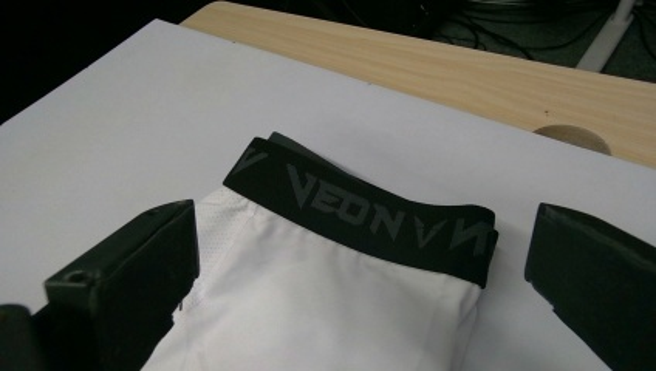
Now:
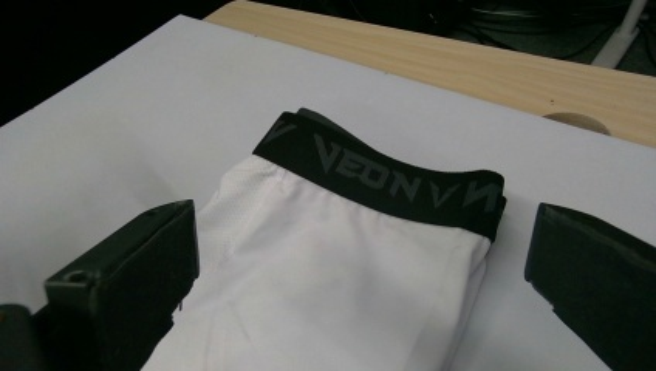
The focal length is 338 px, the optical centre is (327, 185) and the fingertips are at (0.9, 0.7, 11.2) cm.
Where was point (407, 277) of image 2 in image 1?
[390, 326]
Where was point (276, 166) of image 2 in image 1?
[246, 200]
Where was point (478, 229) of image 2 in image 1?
[467, 275]
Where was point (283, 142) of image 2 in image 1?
[254, 174]
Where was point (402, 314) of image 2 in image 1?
[386, 368]
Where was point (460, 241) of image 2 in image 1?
[447, 289]
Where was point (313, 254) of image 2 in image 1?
[289, 297]
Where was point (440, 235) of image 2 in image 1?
[425, 281]
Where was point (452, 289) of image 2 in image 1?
[439, 344]
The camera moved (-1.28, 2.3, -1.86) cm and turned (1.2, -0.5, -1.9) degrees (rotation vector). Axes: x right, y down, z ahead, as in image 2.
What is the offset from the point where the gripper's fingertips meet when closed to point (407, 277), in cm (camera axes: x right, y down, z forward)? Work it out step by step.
Match in image 1: (390, 326)
Lens distortion: small
With the camera's turn undone = (390, 326) rotated by (-1.2, 0.5, 1.9) degrees = (389, 337)
Disparity in y = 337 - 277 = 60 px
Pixels from centre = 337 - 185 = 152 px
Depth = (focal length * move down - pixels from centre * move ahead) / disparity = (338 * 2.3 - 152 * (-1.86)) / 60 = (777.4 - (-282.72)) / 60 = 1060.12 / 60 = 17.7 cm
Right of the camera = (x - centre x) * depth / focal length = (407 - 327) * 17.7 / 338 = 4.2 cm
Down from the camera = (y - centre y) * depth / focal length = (277 - 185) * 17.7 / 338 = 4.8 cm
Offset = (right, down, depth) - fingertips = (4.2, 4.8, 17.7) - (0.9, 0.7, 11.2) = (3.3, 4.1, 6.5) cm
Is that point where the fingertips would close? no
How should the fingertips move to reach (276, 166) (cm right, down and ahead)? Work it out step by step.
Match in image 1: (246, 200)
Lens distortion: small
With the camera's turn undone = (246, 200) rotated by (-1.2, 0.5, 1.9) degrees = (248, 204)
Disparity in y = 204 - 166 = 38 px
Pixels from centre = 204 - 185 = 19 px
Depth = (focal length * move down - pixels from centre * move ahead) / disparity = (338 * 2.3 - 19 * (-1.86)) / 38 = (777.4 - (-35.34)) / 38 = 812.74 / 38 = 21.4 cm
Right of the camera = (x - centre x) * depth / focal length = (276 - 327) * 21.4 / 338 = -3.2 cm
Down from the camera = (y - centre y) * depth / focal length = (166 - 185) * 21.4 / 338 = -1.2 cm
Offset = (right, down, depth) - fingertips = (-3.2, -1.2, 21.4) - (0.9, 0.7, 11.2) = (-4.1, -1.9, 10.2) cm
Is that point where the fingertips would close? no
